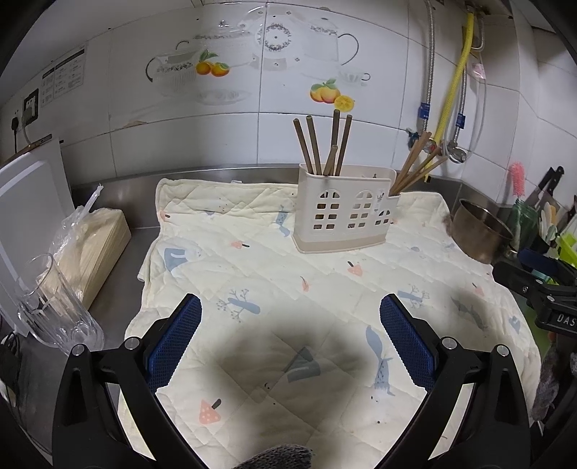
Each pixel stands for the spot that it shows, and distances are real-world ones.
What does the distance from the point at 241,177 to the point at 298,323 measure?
29.2 cm

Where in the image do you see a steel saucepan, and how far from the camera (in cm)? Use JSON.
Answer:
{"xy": [479, 230], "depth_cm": 36.3}

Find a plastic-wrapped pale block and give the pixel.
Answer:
(93, 246)

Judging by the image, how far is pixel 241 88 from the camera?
351mm

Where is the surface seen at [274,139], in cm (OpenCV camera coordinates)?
(-3.1, -18.9, 42.4)

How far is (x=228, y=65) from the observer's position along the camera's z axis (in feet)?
1.042

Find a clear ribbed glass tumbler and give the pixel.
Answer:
[53,302]

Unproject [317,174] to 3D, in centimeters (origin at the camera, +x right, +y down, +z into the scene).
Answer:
(4.1, -9.0, 33.4)

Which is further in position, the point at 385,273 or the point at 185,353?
the point at 385,273

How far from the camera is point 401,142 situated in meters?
0.474

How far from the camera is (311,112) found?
1.326ft

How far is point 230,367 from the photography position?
20.7 centimetres

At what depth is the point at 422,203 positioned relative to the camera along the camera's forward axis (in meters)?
0.534

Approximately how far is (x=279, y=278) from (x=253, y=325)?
93mm

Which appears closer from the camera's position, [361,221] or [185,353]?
[185,353]

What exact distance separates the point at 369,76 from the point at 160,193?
49.8 cm

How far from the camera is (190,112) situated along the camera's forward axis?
353 millimetres

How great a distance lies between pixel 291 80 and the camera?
36.0cm

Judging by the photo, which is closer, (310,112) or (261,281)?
(261,281)

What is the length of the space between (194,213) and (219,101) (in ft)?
0.739
